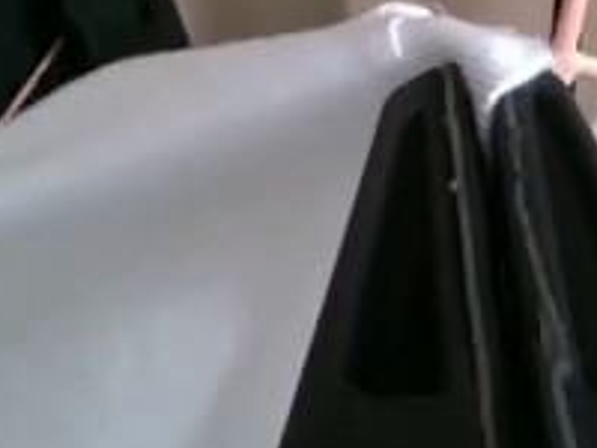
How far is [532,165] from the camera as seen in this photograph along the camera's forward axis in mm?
105

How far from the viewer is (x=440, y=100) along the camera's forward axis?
0.118 m

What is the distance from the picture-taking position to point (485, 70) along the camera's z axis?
122 millimetres

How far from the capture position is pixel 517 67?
120 millimetres

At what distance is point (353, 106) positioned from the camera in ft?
0.468

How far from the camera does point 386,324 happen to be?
0.093m

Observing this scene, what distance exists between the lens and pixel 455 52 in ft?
0.421
